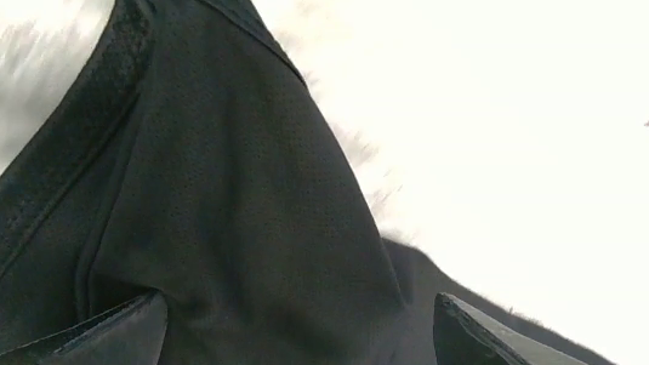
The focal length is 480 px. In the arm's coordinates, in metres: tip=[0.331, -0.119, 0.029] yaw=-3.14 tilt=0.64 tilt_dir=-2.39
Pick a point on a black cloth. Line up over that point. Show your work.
Black cloth: pixel (187, 175)
Where the gripper would land: (277, 282)
Offset right in the picture ~ -0.025 m
Offset up in the picture ~ 0.040 m
Picture right, in the arm's axes = (cos(yaw), sin(yaw)) = (cos(-3.14), sin(-3.14)) = (-1.000, -0.002)
Picture up, in the arm's axes = (-sin(yaw), cos(yaw)) = (0.002, -1.000)
Move = offset right * picture right + offset up * picture up = -0.025 * (-1.000, -0.002) + 0.040 * (0.002, -1.000) = (0.025, -0.040) m
Goal = tip + move = (0.331, -0.119) + (0.025, -0.040) = (0.356, -0.159) m
Distance to move = sqrt(0.025**2 + (-0.040)**2) = 0.047 m
Already lined up (within 0.02 m)? 0.047 >= 0.02, so no
